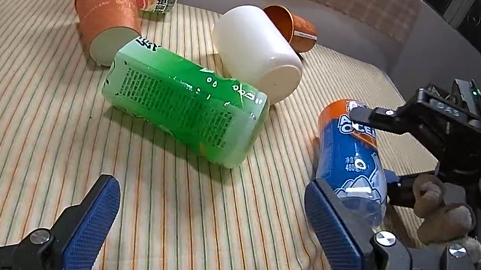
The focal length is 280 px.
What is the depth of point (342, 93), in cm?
39.0
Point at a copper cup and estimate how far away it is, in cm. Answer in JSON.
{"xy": [105, 4], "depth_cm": 23.5}
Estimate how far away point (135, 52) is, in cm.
20.0
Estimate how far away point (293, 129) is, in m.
0.289
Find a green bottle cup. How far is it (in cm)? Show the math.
Pixel: (217, 115)
Edge pixels: (110, 70), (256, 135)
Span in the image = √((256 − 110)² + (135 − 70)²) = 160 px
Physical span ≈ 11.4 cm
Distance from the camera = focal length × physical span / span in the image = 280 × 11.4 / 160 = 19.9 cm
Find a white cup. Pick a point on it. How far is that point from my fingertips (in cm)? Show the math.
Where the fingertips would meet: pixel (209, 180), depth ≈ 13.1 cm
White cup: pixel (255, 51), depth ≈ 26.1 cm
Forward = object depth − fingertip depth = 26.1 − 13.1 = 13.0 cm
Right of the fingertips ≈ 4.3 cm
Down from the fingertips ≈ -8.7 cm
Total distance = √(forward² + right² + down²) = √(13.0² + 4.3² + (-8.7)²) = 16.2 cm
